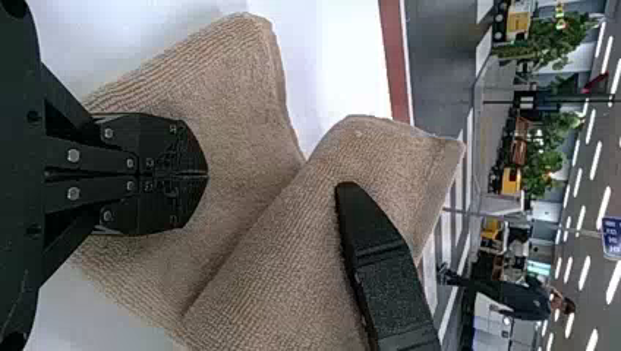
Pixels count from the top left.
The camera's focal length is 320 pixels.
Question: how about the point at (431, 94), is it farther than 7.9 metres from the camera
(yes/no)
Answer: no

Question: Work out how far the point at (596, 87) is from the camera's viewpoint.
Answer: 5.02 metres

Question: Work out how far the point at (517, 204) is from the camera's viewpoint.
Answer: 6.64 metres

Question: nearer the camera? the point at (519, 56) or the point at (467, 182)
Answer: the point at (467, 182)

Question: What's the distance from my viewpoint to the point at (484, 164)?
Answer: 7.65 metres

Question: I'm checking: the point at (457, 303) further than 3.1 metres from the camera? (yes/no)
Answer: yes

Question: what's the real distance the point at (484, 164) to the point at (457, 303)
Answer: 3.31 metres

